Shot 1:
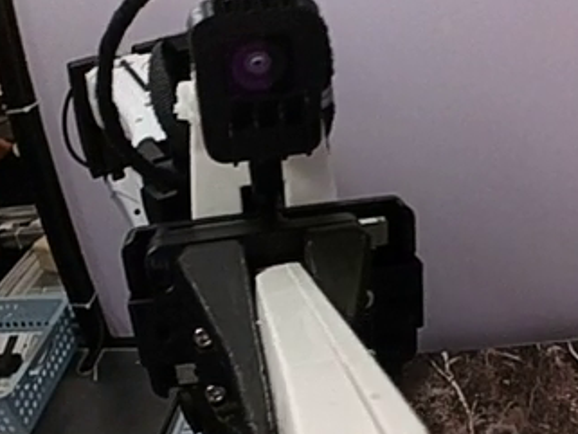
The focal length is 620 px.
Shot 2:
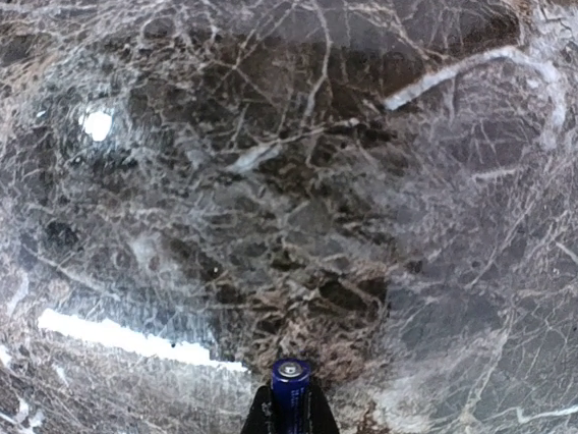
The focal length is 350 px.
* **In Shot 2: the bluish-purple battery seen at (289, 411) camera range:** 8.6 cm
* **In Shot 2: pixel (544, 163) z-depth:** 7.9 cm
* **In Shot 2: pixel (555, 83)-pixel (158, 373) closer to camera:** Pixel (555, 83)
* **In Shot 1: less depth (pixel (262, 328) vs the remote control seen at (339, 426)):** The remote control seen at (339, 426)
